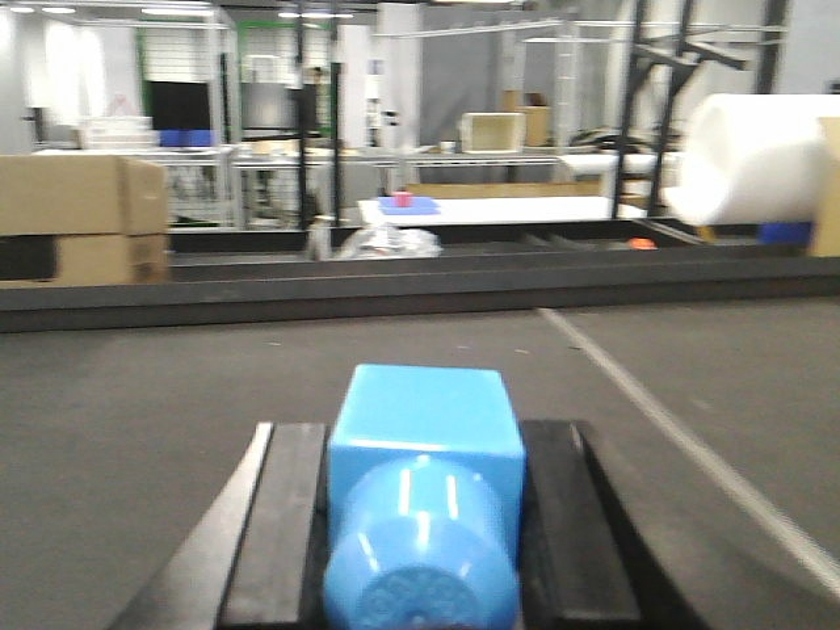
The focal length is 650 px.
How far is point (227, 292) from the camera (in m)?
1.077
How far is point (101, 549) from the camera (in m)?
0.565
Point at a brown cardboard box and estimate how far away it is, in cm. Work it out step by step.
Position in the image: (50, 193)
Endpoints: (84, 155), (84, 232)
Span in pixels = 232 - 155 = 77 px
True span ~ 12.2 cm
Distance = focal length * true span / span in pixels = 650 * 12.2 / 77 = 103.0 cm
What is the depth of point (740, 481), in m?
0.662
